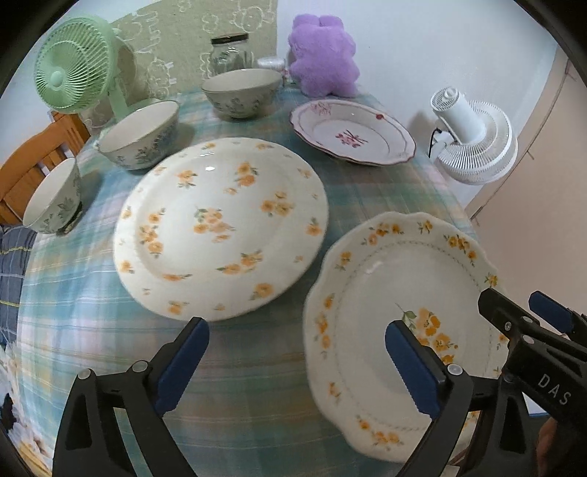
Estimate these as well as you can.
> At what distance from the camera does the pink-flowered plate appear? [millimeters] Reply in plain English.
Roughly 294 millimeters.
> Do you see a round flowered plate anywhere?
yes
